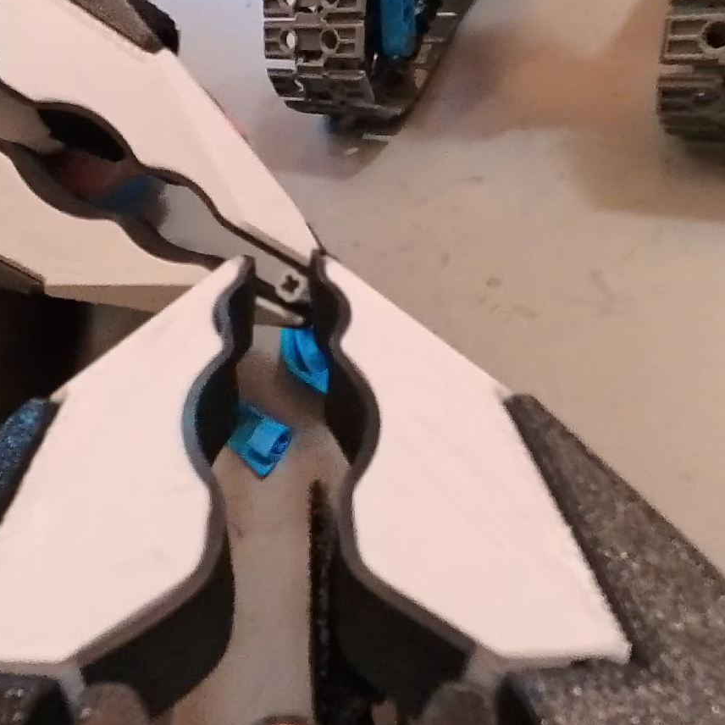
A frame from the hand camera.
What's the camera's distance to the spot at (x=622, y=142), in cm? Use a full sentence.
Seen from the camera, the spot at (x=622, y=142) lies at a depth of 19.9cm.
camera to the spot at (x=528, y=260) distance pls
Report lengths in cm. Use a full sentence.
The spot at (x=528, y=260) sits 19.3cm from the camera.
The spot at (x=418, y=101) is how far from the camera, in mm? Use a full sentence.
The z-distance from the camera to the spot at (x=418, y=101) is 234mm.
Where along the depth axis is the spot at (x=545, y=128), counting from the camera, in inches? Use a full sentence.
The estimated depth of the spot at (x=545, y=128) from the camera is 8.3in.
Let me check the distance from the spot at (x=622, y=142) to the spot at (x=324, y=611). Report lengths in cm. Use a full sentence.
The 3D distance between the spot at (x=622, y=142) and the spot at (x=324, y=611) comes to 15.1cm.
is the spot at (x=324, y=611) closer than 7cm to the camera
no
